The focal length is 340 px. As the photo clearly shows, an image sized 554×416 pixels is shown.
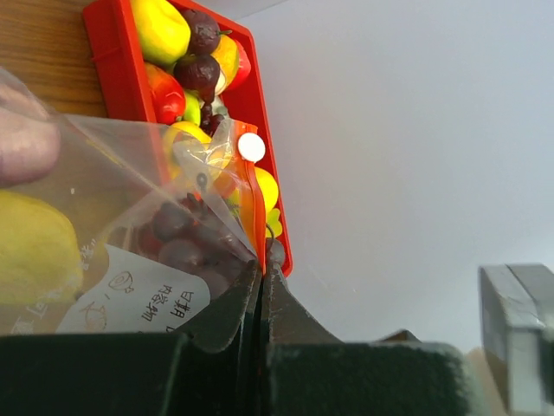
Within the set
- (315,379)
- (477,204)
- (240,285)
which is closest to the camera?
(315,379)

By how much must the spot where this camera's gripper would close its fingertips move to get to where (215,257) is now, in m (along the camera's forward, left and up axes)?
(0.007, 0.023, 0.003)

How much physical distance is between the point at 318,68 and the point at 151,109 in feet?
1.23

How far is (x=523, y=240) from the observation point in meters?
0.57

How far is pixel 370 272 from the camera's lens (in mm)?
692

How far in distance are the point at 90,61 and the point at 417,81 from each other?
48.9 cm

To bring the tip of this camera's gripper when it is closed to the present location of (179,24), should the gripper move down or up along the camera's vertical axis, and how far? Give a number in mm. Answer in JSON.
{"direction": "up", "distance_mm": 231}

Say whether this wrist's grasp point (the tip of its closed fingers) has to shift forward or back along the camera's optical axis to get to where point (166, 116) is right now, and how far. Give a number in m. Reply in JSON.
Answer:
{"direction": "forward", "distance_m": 0.214}

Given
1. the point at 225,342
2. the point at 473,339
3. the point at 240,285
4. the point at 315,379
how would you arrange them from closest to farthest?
the point at 315,379 < the point at 225,342 < the point at 240,285 < the point at 473,339

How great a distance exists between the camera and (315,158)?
0.67 meters

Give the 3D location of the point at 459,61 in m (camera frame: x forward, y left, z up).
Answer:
(0.540, -0.286, 0.240)

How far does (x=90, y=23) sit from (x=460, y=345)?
0.79 metres

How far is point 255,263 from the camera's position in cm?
13.6

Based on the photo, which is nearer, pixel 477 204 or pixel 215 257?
pixel 215 257

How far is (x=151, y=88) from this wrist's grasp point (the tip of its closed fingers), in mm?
292

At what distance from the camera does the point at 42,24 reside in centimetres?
33.1

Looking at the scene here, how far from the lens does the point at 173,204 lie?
0.17 metres

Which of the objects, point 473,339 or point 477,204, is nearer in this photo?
point 477,204

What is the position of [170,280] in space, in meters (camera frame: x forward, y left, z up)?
(0.149, 0.050, -0.031)

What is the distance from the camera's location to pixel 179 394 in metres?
0.04

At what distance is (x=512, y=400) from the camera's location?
11.9 centimetres

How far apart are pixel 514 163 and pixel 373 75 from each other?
10.88 inches

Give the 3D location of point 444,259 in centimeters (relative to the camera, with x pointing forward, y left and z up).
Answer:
(63.0, -30.4, -9.1)

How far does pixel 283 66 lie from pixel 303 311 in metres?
0.64

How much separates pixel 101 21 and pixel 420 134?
49.9cm

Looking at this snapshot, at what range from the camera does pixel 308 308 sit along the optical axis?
2.526 ft

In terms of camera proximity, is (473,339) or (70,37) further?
(473,339)
